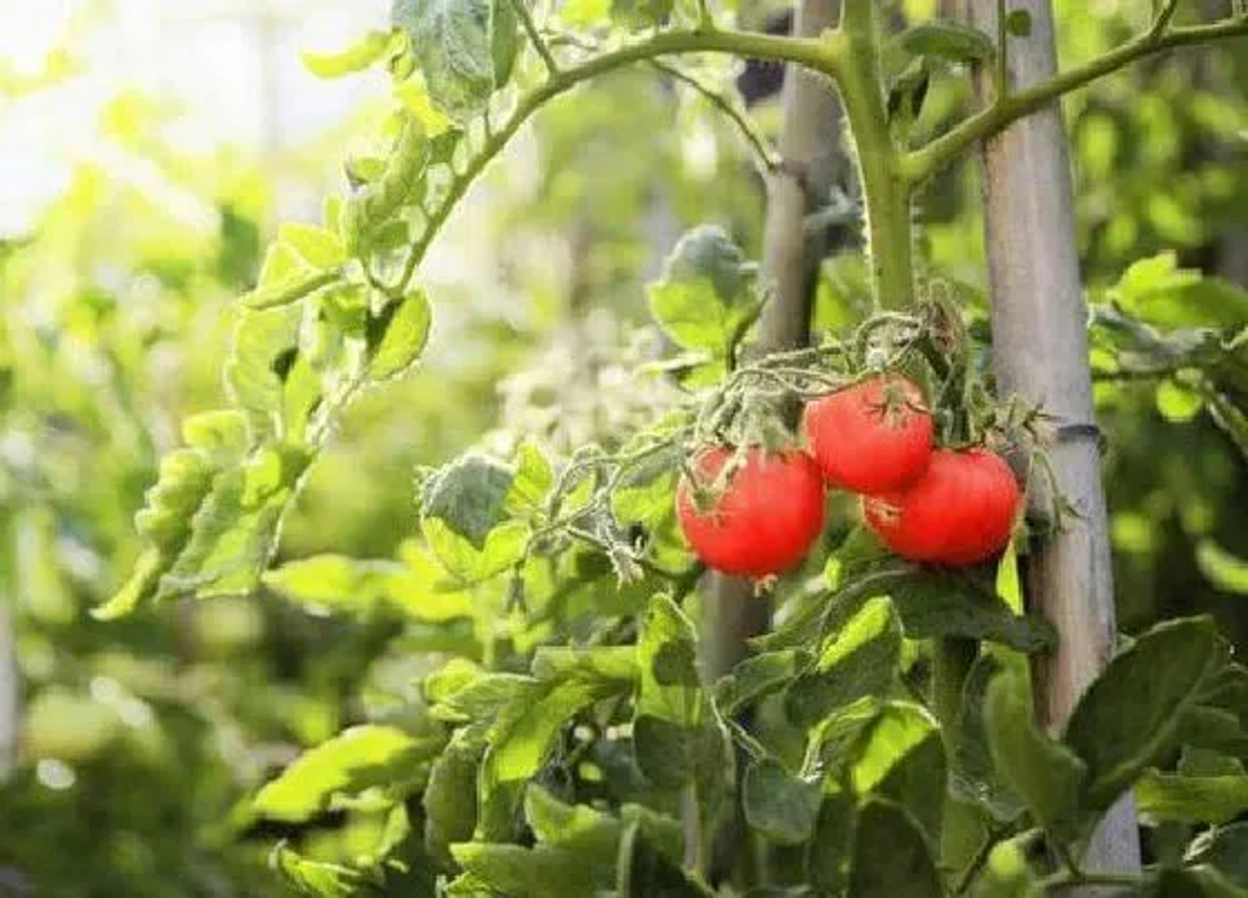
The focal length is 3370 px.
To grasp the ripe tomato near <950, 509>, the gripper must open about 0.06 m.
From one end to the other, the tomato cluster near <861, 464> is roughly 0.13 m.
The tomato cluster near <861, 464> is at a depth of 1.33 m.
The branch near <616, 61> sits 1.41 m from the camera.
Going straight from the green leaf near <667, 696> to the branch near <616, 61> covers 0.28 m.
